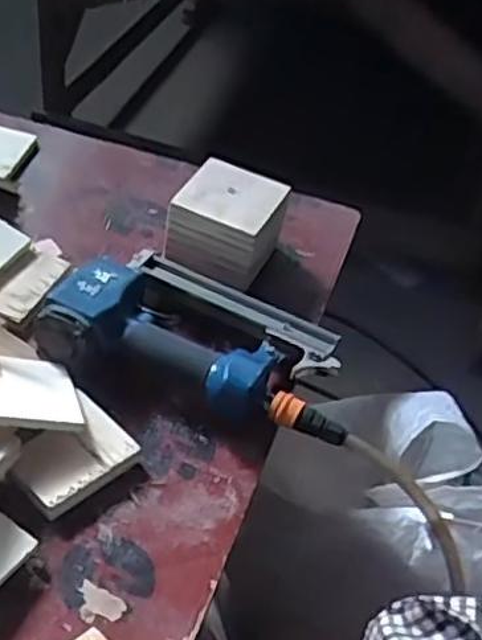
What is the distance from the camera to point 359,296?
1839mm

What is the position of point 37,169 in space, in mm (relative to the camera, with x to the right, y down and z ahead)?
(-219, -159, 845)

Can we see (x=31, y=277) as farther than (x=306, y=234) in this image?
No

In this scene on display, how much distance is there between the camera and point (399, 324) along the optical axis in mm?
1952

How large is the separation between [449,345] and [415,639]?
67.89 inches

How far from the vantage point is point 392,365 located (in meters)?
1.617

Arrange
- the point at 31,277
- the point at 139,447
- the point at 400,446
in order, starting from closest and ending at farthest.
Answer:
the point at 139,447, the point at 31,277, the point at 400,446

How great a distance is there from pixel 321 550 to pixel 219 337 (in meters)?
0.268

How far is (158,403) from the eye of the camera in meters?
0.650

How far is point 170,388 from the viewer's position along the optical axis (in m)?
0.649

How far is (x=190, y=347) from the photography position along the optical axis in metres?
0.655

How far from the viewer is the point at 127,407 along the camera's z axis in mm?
635

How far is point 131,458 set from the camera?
59.3 centimetres

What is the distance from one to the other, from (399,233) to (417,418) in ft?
3.246

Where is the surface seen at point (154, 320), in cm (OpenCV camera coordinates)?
(-7.5, 0.1, 67.0)

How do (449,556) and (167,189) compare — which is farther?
(167,189)

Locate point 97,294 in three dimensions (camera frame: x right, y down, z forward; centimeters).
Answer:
(-11.9, -2.1, 64.1)

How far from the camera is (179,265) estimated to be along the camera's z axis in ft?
2.444

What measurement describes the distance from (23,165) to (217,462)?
1.403 ft

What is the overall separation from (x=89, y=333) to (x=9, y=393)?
0.277 ft

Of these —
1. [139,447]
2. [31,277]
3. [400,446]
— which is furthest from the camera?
[400,446]

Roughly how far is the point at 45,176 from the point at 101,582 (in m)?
0.469

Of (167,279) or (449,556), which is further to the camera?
(167,279)
